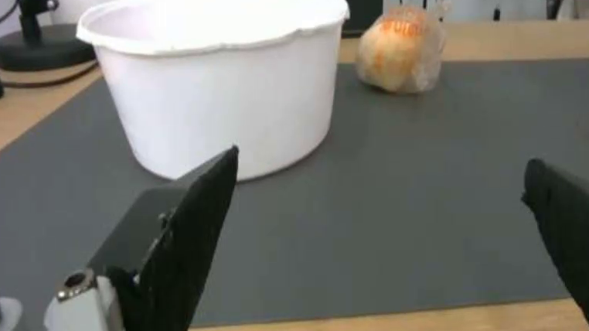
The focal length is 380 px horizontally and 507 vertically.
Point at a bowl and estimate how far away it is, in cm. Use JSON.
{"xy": [219, 76], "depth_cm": 26.4}
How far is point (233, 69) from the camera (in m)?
0.264
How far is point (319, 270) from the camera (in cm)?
23.6
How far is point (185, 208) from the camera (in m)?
0.099
